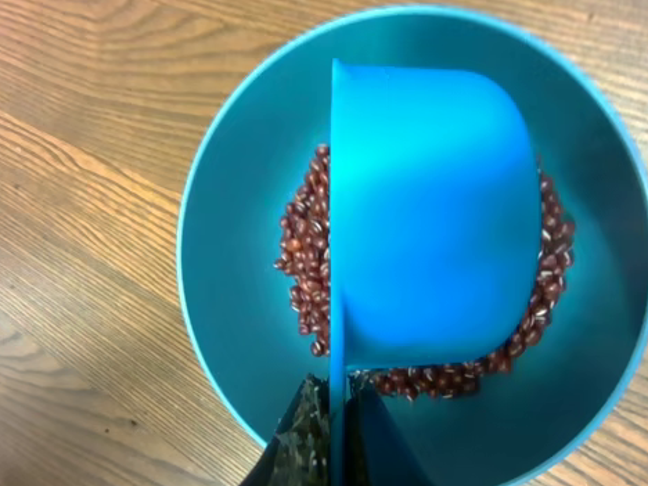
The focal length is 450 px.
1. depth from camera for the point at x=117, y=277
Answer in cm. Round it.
34 cm or so.
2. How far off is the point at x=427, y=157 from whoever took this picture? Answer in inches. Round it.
Somewhere near 4 in.
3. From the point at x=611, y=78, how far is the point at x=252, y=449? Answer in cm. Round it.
Around 29 cm.
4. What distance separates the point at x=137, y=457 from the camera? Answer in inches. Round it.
Around 13 in.
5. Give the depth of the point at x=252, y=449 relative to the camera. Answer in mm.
About 287 mm.
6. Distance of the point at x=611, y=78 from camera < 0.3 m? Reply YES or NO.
YES.
